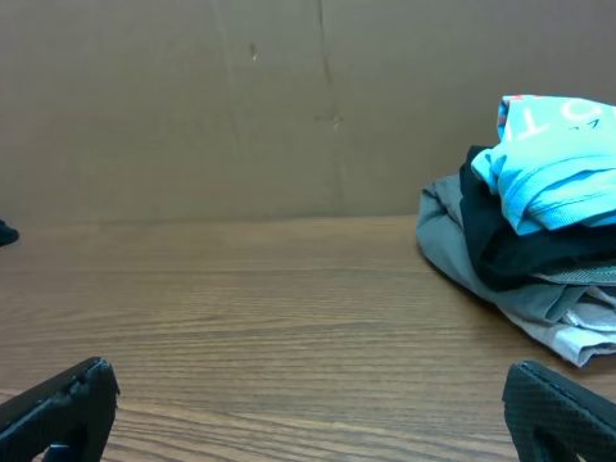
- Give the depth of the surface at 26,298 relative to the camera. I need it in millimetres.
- about 540 mm
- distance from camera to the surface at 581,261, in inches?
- about 12.8 in
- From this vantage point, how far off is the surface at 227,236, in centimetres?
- about 64.1 cm
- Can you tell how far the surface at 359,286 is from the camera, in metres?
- about 0.469 m
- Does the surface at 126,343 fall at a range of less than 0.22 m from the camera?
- no
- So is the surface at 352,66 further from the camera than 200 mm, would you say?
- yes
